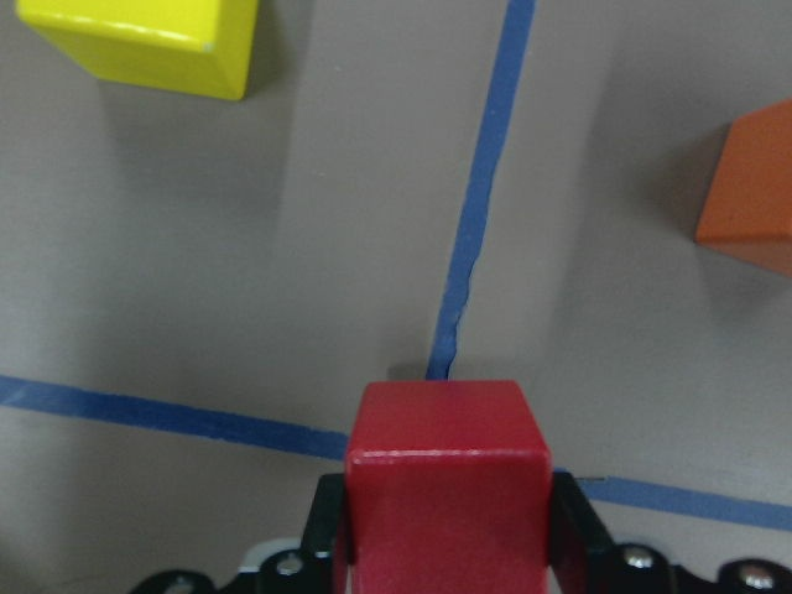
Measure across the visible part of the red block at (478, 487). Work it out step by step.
Actual span ≈ 4.8 cm
Opposite edges: (348, 487), (550, 487)
Apparent span = 550 − 348 = 202 px
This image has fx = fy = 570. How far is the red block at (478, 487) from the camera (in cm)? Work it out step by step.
Distance from the camera = focal length × actual span ÷ apparent span = 570 × 4.8 ÷ 202 = 13.5 cm
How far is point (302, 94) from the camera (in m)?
0.20
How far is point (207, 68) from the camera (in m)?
0.16
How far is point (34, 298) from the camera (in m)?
0.19
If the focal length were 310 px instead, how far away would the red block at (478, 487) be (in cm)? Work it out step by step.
Distance from the camera = focal length × actual span ÷ apparent span = 310 × 4.8 ÷ 202 = 7.4 cm
